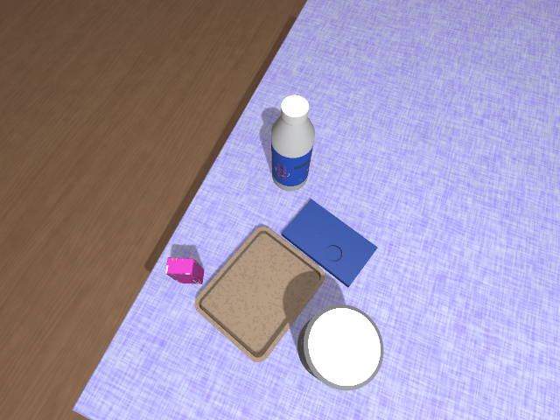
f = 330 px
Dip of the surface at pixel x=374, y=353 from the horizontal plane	0°
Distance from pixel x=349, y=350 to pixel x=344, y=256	153 mm
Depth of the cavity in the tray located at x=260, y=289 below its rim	14 mm
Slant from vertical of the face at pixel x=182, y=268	90°
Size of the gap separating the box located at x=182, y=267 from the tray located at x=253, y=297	11 mm
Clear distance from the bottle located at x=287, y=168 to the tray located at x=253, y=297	69 mm
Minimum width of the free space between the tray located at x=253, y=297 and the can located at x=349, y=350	13 mm
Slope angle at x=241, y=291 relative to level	0°
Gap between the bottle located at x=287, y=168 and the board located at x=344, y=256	26 mm
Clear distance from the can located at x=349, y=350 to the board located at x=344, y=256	40 mm
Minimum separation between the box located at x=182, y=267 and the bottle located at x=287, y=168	157 mm
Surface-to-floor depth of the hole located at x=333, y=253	5 mm
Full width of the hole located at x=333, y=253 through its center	23 mm
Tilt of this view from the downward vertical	23°
